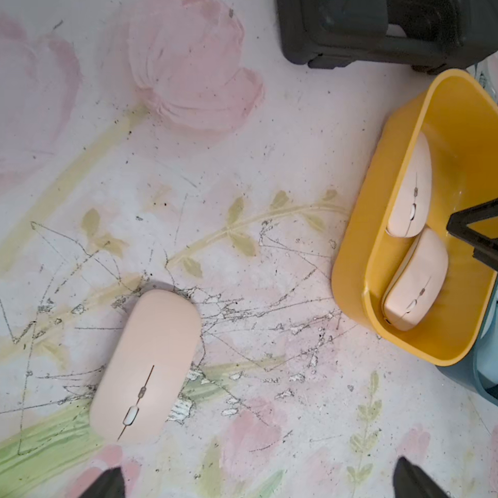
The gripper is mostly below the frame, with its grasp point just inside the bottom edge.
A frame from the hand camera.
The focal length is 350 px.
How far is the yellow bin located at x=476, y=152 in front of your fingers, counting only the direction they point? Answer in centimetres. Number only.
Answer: 34.9
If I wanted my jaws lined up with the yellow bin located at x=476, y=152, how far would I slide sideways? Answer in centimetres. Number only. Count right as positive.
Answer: 24.0
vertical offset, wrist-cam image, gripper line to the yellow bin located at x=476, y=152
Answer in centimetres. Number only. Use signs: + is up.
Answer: 4.4
